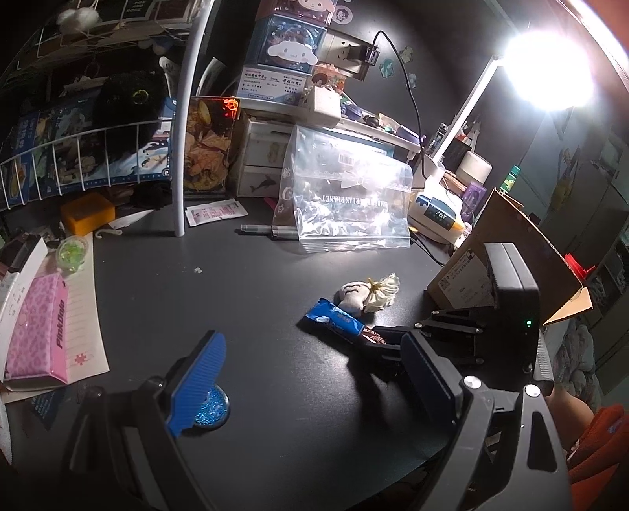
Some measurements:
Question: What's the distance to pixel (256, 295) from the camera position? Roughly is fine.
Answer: 245 millimetres

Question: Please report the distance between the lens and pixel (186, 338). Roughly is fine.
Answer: 187 millimetres

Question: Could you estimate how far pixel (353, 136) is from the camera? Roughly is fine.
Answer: 336 millimetres

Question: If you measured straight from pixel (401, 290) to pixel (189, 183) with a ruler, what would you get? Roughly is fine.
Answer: 348 millimetres

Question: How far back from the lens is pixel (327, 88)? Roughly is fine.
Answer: 312 millimetres

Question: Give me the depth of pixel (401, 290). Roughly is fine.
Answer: 321 millimetres

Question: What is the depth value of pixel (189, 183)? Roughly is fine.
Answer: 313 millimetres

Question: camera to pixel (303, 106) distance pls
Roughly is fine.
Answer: 286 millimetres

